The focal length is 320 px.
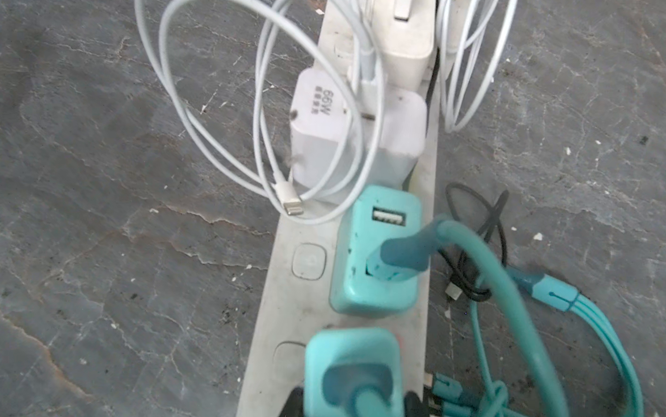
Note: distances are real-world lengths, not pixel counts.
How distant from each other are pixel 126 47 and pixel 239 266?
0.164 meters

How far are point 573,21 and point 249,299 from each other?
32.4 centimetres

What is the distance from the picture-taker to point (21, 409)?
0.155 m

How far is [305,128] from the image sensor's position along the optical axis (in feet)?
0.374

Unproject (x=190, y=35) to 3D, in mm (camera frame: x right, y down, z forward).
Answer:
(-98, -112, 234)

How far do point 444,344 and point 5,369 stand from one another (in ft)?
0.715

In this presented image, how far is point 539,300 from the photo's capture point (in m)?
0.177

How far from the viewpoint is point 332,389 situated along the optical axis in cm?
7.6

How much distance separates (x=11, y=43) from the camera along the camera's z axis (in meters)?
0.226

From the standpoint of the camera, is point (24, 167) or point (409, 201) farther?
point (24, 167)

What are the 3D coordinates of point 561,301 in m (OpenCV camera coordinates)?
(0.131, 0.050, 0.169)

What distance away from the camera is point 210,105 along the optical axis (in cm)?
21.5

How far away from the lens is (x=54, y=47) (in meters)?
0.226

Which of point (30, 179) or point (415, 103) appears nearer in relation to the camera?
point (415, 103)

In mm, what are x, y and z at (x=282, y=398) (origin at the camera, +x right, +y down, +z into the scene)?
(-21, 75, 131)

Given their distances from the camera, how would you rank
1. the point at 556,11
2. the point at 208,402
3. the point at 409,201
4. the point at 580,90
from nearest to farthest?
the point at 409,201 < the point at 208,402 < the point at 580,90 < the point at 556,11

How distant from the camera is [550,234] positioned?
192mm

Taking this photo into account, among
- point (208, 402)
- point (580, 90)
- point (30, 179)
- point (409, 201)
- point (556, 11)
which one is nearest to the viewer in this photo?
point (409, 201)

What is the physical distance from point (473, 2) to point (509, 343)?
162mm

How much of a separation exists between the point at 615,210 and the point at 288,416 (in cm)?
23.9

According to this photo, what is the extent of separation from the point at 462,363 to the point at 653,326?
0.409ft

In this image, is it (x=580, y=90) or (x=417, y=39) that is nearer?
(x=417, y=39)

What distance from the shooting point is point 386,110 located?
11.9 centimetres
